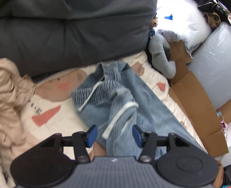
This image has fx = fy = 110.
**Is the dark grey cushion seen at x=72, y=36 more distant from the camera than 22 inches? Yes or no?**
no

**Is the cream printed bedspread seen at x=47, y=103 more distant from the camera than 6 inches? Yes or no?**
yes

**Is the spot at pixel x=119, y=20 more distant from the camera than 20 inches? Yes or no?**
no

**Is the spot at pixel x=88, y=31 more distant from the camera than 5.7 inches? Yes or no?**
yes

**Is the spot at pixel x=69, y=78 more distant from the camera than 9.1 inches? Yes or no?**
yes

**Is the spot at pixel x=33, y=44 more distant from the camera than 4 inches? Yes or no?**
yes

